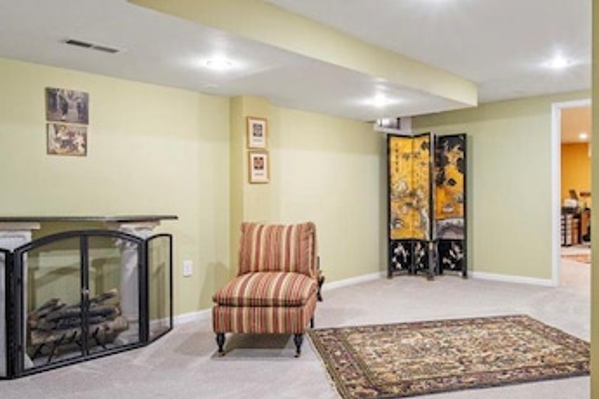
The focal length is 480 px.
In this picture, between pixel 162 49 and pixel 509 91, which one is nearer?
pixel 162 49

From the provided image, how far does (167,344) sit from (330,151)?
126 inches

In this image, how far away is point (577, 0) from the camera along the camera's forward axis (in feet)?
9.37

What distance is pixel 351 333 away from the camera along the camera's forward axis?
4.05 m

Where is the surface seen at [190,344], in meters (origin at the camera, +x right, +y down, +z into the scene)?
(-0.85, 1.16, 3.99)

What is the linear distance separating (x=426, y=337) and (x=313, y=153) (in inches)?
114

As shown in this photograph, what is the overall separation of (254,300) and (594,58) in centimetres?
271

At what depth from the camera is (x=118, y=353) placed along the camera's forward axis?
379 centimetres

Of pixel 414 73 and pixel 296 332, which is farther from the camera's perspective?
pixel 414 73

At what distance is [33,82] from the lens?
3.88 metres

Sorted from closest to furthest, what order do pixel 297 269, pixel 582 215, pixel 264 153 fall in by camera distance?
1. pixel 297 269
2. pixel 264 153
3. pixel 582 215

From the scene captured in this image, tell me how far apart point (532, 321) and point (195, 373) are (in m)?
2.88

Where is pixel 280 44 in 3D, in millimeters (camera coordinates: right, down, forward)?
(-115, -1067, 3292)

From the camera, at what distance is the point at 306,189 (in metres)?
5.94

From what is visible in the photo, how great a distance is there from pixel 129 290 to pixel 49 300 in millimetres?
548

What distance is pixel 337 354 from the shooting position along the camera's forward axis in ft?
11.6

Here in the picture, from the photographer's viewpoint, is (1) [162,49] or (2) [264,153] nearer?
(1) [162,49]

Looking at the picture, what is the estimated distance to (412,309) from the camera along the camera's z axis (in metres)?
4.79

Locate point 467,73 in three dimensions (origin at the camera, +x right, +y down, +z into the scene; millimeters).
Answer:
(1760, -1307, 4789)

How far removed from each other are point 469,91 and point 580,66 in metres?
1.18

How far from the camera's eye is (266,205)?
5.23 m

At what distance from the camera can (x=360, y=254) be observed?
21.6 feet

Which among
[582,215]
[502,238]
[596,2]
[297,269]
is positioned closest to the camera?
[596,2]
